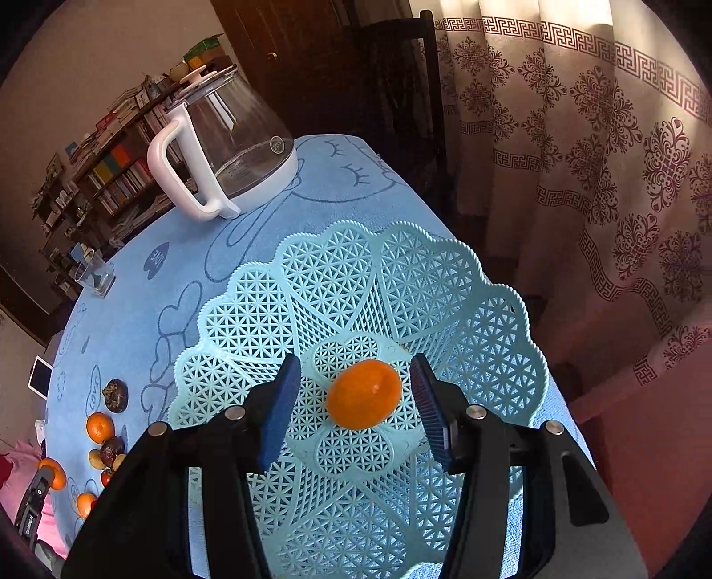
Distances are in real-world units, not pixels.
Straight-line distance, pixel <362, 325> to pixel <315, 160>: 0.28m.
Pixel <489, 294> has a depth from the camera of 0.14m.
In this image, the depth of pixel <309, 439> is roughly 0.16m.
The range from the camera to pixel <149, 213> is 1.71m.
